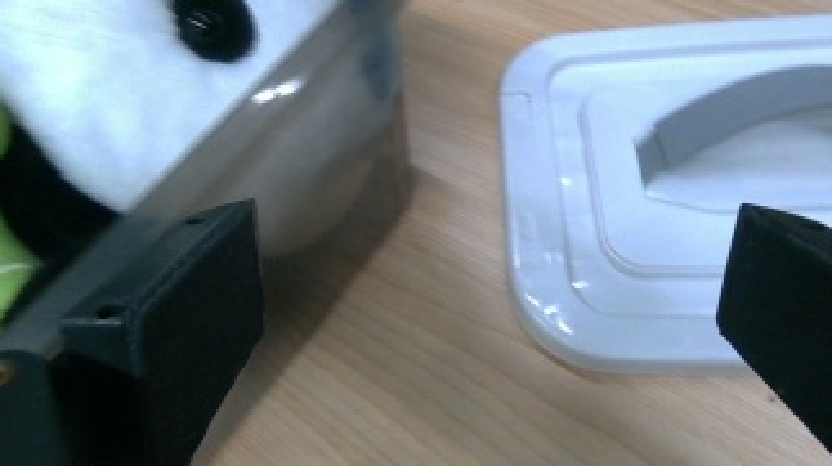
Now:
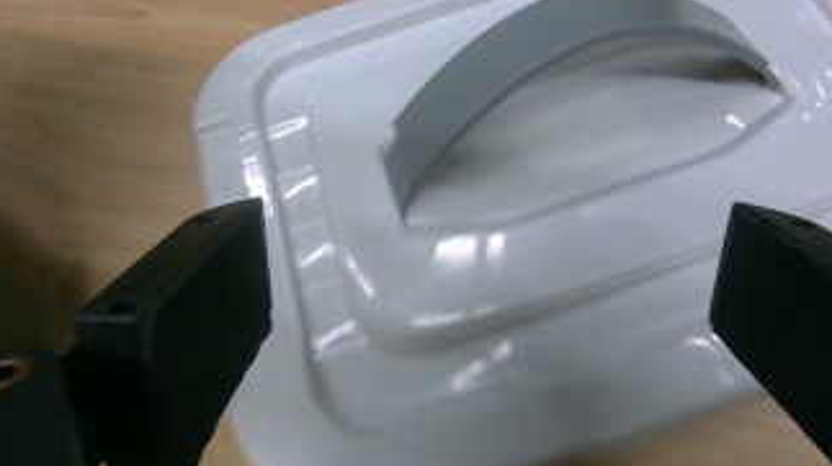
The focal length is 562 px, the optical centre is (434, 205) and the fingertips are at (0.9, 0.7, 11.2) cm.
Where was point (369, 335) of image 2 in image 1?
[608, 258]
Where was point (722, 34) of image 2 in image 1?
out of view
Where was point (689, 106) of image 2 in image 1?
out of view
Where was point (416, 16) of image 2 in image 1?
[673, 51]
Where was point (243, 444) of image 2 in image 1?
[520, 292]
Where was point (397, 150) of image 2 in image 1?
[650, 144]
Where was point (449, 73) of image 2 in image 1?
[704, 103]
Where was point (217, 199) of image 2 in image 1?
[511, 144]
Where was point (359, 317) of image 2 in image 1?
[603, 245]
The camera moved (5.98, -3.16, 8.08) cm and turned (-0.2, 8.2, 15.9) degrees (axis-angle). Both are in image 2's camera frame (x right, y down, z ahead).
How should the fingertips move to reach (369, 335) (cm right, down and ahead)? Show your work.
Match in image 1: (608, 258)
Lens distortion: small
With the camera's turn undone = (608, 258) rotated by (0.2, -8.2, -15.9) degrees = (531, 217)
Parallax in x = 531 - 369 = 162 px
Pixels from centre = 531 - 434 = 97 px
Depth = (focal length × move right - pixels from centre × move ahead) / parallax = (562 × 5.98 - 97 × 8.08) / 162 = (3360.76 - 783.76) / 162 = 2577 / 162 = 15.9 cm
Right of the camera = (x - centre x) × depth / focal length = (369 - 434) × 15.9 / 562 = -1.8 cm
Down from the camera = (y - centre y) × depth / focal length = (335 - 205) × 15.9 / 562 = 3.7 cm
Offset = (right, down, depth) - fingertips = (-1.8, 3.7, 15.9) - (0.9, 0.7, 11.2) = (-2.7, 3.0, 4.7) cm
Between the fingers? no
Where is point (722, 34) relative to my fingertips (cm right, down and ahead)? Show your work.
Match in image 1: out of view, so can't triangulate
Depth by eye ≈ 16.1 cm
Right of the camera = (x - centre x) × depth / focal length = (722 - 434) × 16.1 / 562 = 8.3 cm
Down from the camera = (y - centre y) × depth / focal length = (34 - 205) × 16.1 / 562 = -4.9 cm
Offset = (right, down, depth) - fingertips = (8.3, -4.9, 16.1) - (0.9, 0.7, 11.2) = (7.4, -5.6, 4.9) cm
Between the fingers? no
